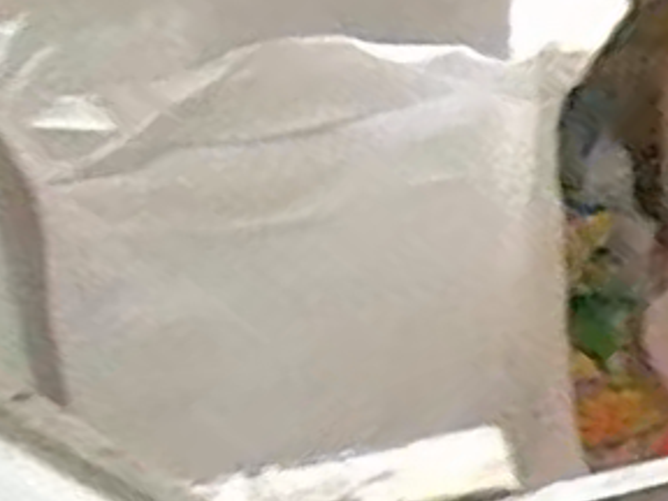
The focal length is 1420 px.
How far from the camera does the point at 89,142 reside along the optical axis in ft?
2.02

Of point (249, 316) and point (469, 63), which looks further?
point (249, 316)

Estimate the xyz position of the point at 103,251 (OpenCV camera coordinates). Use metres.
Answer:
(-0.102, 0.000, 0.654)

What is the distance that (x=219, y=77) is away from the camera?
60.0cm

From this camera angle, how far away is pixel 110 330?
0.69 metres

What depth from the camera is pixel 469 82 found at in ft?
1.89

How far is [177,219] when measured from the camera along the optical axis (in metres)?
0.63

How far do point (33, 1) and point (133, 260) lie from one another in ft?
0.53

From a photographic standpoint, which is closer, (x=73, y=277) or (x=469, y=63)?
(x=469, y=63)

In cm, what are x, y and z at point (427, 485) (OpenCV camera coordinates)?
(2.8, 7.1, 42.9)

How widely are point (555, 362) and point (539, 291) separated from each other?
0.04 meters

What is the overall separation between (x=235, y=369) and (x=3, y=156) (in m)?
0.14

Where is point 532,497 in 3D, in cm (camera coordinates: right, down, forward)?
(5.5, 6.9, 39.7)

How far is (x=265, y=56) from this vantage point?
590 millimetres

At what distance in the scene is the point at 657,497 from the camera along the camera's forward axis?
38.9 cm

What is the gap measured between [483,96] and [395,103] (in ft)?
0.12

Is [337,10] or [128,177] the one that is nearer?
[128,177]

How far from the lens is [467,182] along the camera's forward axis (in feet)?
2.01

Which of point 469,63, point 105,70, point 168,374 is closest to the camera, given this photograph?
point 469,63

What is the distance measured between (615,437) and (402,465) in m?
0.85

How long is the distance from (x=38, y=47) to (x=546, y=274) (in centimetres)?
29.0

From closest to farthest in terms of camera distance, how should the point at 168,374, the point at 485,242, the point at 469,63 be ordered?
the point at 469,63 < the point at 485,242 < the point at 168,374

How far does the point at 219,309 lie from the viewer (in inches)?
25.85
